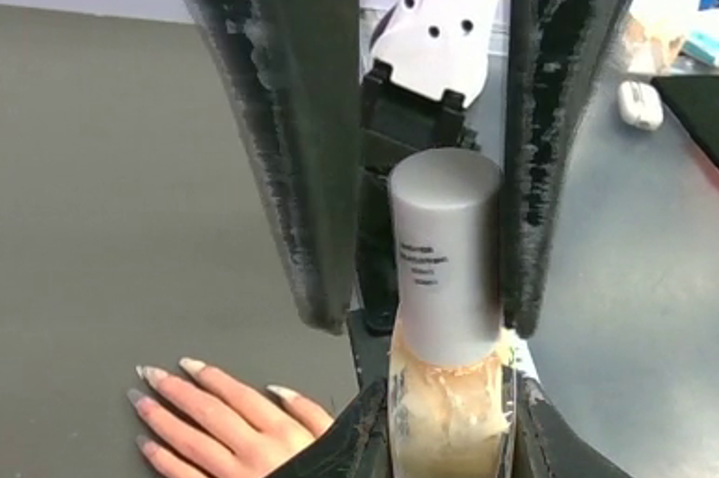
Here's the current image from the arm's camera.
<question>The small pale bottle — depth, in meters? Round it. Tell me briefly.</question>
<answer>Somewhere near 0.11 metres.</answer>
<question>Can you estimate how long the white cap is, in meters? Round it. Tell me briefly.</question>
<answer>Around 0.03 metres, longest side.</answer>
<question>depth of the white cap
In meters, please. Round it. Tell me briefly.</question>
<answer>Estimated at 0.09 metres.</answer>
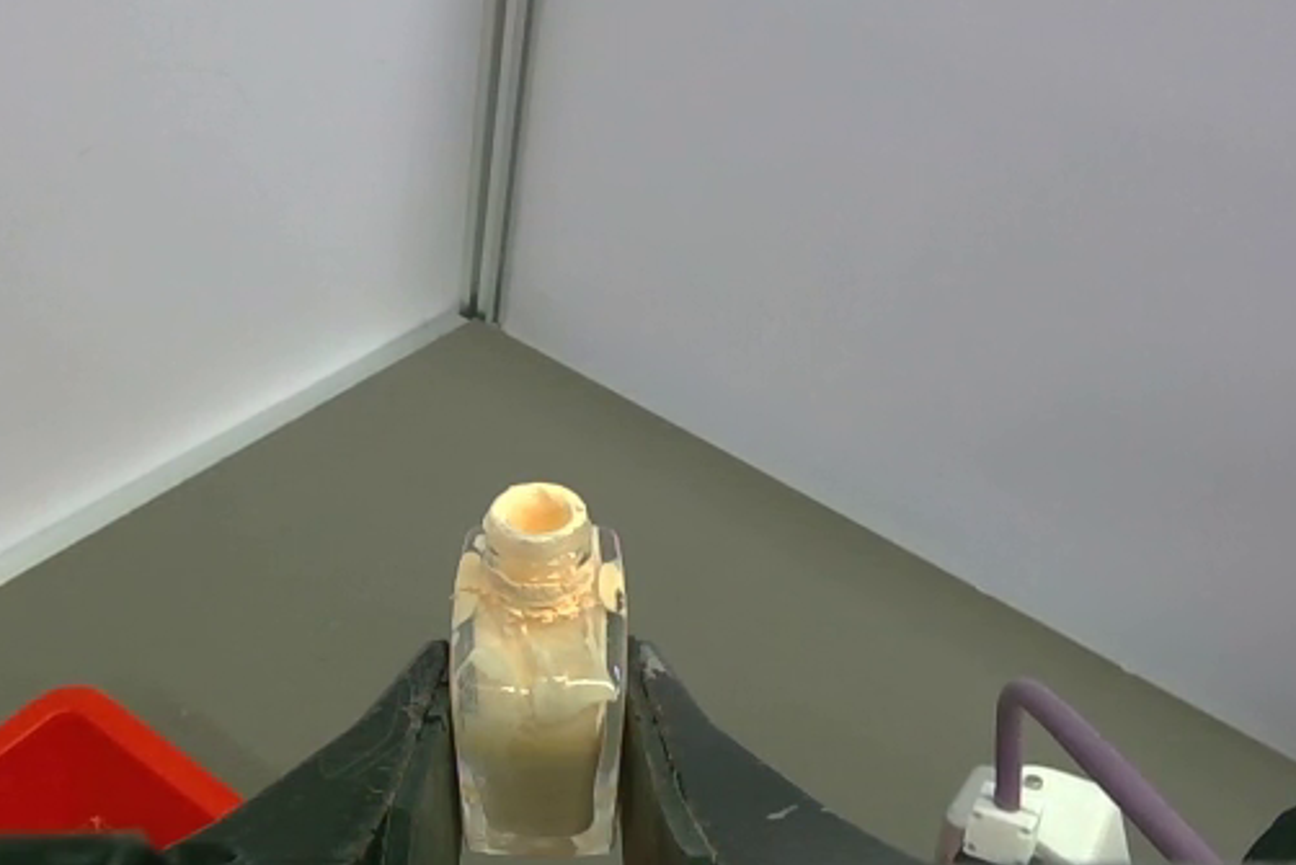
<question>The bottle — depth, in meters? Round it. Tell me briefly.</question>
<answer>Somewhere near 0.11 metres.</answer>
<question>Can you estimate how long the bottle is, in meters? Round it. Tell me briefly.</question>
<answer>Around 0.05 metres, longest side.</answer>
